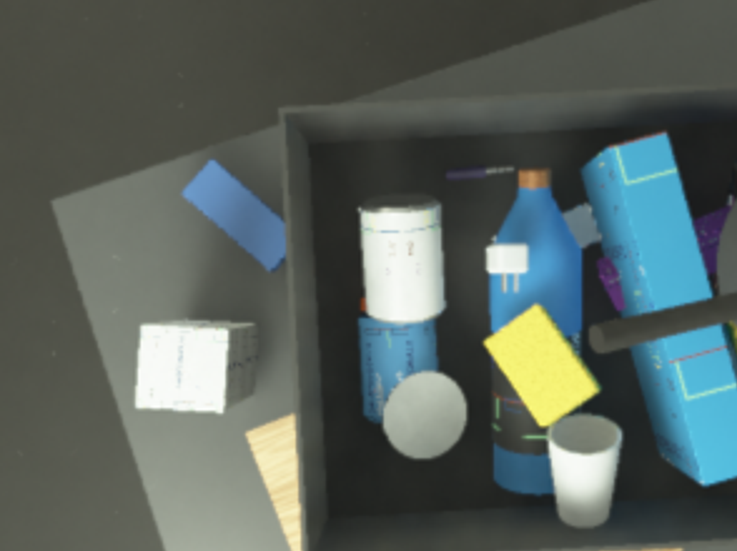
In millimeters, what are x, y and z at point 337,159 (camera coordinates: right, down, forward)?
(-32, -122, 1284)

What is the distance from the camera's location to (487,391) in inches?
50.10

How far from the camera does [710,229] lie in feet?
3.891

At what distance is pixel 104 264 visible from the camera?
129.8cm

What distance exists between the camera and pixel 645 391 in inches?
49.04

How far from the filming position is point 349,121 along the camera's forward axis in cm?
113.9

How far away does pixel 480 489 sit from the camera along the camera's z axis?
127.1 cm

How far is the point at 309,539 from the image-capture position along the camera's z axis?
1.085 m

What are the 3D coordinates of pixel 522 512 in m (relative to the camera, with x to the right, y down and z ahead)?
(0.156, 0.240, 1.239)

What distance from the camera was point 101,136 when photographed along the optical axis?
2014mm

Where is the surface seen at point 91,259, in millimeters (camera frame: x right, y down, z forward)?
(-289, -17, 1299)

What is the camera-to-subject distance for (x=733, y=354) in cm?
115.8
